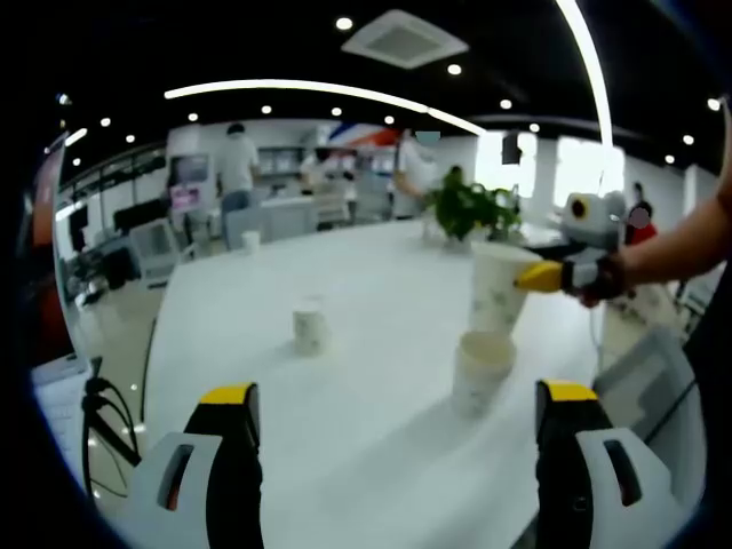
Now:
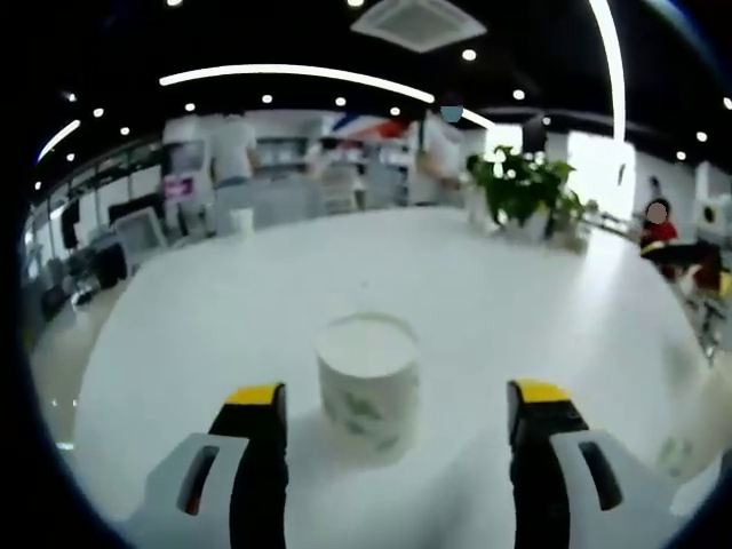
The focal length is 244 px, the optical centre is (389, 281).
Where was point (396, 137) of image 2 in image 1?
[390, 145]
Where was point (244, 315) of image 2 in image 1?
[260, 303]
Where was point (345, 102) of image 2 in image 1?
[341, 112]
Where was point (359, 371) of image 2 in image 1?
[304, 311]
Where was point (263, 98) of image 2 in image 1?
[263, 109]
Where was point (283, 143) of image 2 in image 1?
[281, 152]
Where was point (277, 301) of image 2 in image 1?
[279, 296]
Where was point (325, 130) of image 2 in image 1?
[321, 140]
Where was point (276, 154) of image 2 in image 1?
[275, 163]
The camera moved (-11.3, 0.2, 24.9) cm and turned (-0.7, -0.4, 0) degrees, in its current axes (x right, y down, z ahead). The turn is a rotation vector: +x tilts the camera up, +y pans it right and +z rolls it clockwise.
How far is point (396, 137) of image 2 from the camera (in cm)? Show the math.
Match in image 1: (390, 145)
Lens distortion: too large to triangulate
Depth ≈ 525.3 cm
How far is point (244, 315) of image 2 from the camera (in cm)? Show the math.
Match in image 1: (260, 303)
Lens distortion: too large to triangulate
Depth ≈ 28.0 cm
